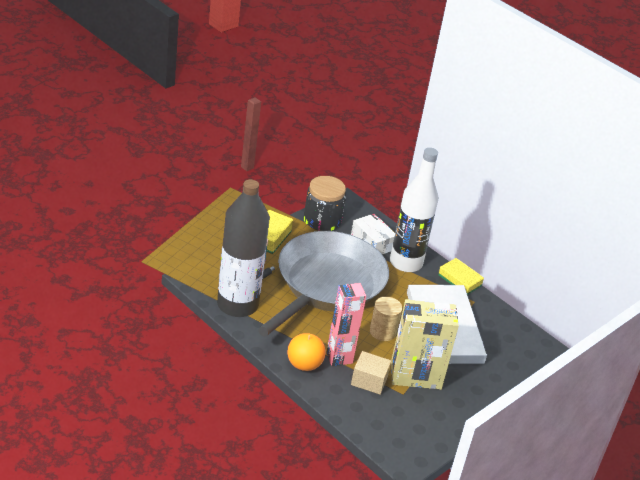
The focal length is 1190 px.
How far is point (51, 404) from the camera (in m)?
3.39
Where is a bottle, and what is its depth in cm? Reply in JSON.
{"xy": [243, 253], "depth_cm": 234.9}
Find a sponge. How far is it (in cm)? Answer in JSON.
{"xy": [461, 275], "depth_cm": 261.5}
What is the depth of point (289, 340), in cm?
242.4
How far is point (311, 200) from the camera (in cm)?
267.0
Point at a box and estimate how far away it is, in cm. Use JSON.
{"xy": [374, 232], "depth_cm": 266.2}
